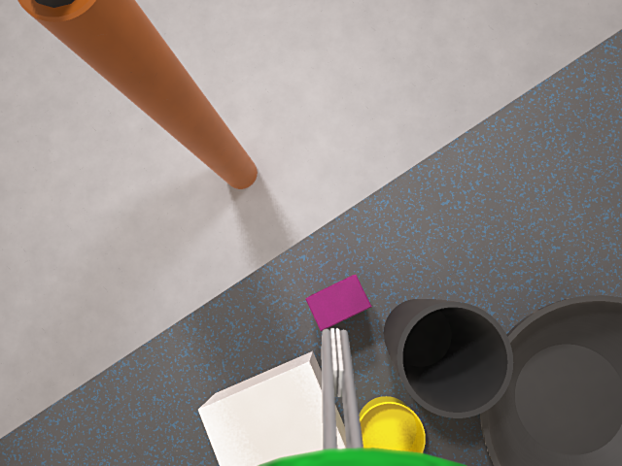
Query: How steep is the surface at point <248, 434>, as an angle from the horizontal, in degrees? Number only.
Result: 0
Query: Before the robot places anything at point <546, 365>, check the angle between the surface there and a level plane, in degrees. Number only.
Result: 0
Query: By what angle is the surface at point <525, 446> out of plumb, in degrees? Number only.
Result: 53
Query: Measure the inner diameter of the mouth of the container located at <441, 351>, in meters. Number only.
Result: 0.06
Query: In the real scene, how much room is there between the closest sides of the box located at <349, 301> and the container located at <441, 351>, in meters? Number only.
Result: 0.02
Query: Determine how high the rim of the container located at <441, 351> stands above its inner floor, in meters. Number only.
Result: 0.12
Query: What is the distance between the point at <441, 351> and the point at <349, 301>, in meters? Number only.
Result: 0.11
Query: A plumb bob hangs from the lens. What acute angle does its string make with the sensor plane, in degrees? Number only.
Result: 83
